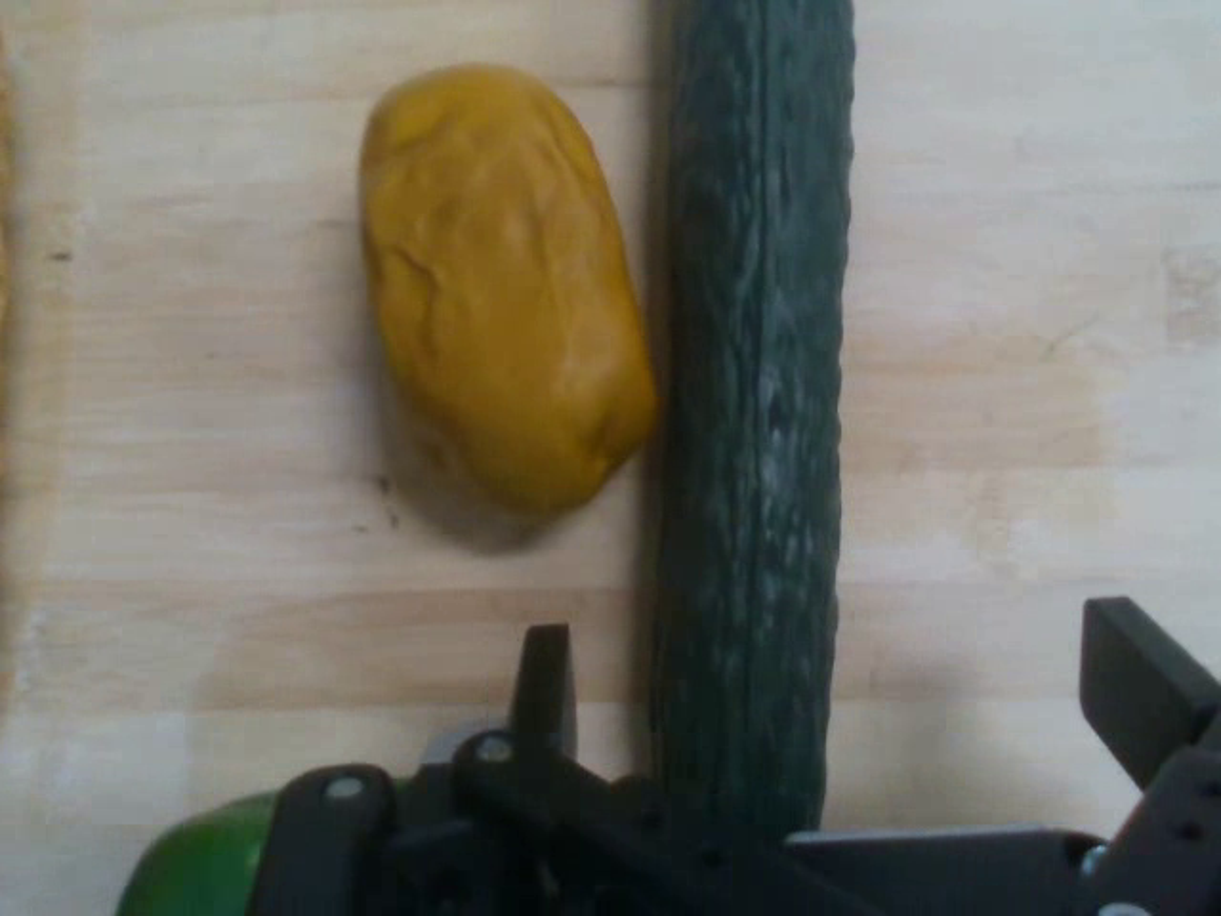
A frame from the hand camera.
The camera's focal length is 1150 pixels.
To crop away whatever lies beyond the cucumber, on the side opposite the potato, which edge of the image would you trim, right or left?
Right.

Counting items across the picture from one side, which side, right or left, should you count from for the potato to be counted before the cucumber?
Left.

